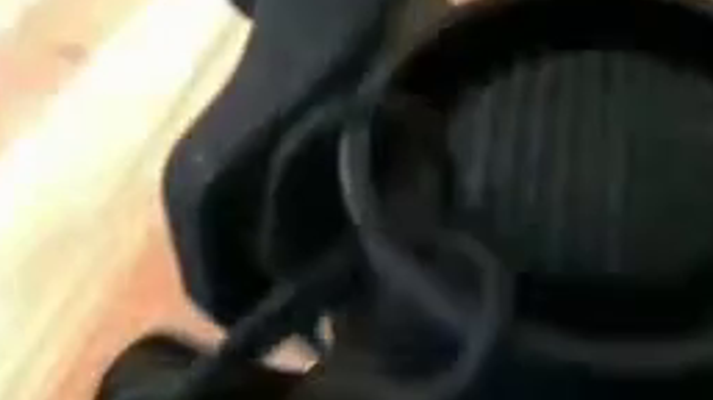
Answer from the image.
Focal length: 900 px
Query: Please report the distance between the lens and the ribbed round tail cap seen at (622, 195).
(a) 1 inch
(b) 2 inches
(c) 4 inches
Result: (b)
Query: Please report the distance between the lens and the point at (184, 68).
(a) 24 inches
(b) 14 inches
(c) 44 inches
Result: (b)
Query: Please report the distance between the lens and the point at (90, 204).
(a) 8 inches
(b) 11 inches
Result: (b)
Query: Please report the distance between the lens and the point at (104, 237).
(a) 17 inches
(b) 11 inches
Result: (b)
